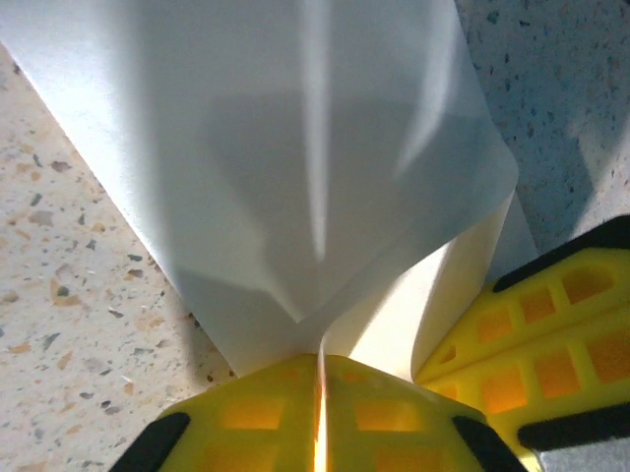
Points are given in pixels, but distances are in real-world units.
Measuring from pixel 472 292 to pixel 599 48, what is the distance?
9.1cm

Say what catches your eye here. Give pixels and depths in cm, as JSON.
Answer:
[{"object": "white paper", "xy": [296, 147], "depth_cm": 8.7}]

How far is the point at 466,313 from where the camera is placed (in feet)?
0.361

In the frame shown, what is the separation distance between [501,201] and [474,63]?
4.0cm

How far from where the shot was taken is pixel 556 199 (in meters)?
0.123

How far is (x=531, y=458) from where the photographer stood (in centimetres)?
7.0

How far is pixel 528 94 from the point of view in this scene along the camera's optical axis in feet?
0.370

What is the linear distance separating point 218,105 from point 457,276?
0.254ft

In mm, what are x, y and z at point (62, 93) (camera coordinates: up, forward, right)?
(25, 68, -45)

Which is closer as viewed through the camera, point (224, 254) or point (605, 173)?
point (224, 254)

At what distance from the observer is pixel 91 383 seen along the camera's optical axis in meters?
0.076

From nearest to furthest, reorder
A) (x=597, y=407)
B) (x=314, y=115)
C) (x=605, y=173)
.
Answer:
(x=597, y=407) → (x=314, y=115) → (x=605, y=173)

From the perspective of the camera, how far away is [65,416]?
75 mm

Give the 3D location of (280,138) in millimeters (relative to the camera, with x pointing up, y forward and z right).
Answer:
(22, 85, -8)

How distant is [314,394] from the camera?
0.244ft

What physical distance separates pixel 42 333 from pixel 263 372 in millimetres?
43

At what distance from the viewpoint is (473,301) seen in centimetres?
11.1
